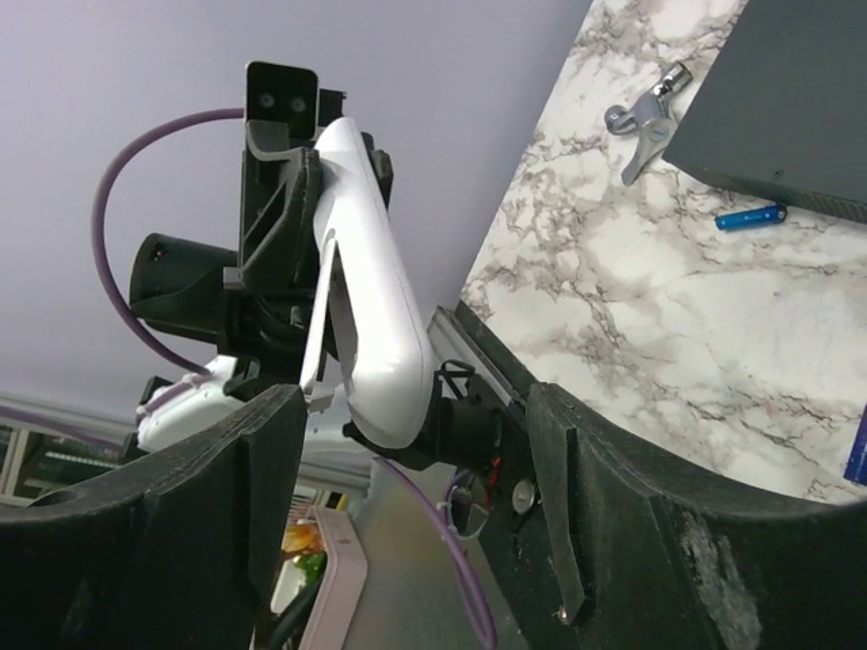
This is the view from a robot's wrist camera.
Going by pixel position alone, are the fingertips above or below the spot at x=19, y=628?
Above
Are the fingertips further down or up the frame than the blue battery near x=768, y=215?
Down
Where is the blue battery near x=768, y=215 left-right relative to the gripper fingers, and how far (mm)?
Right by 208 mm
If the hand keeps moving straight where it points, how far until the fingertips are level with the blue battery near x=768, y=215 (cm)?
17.5 cm
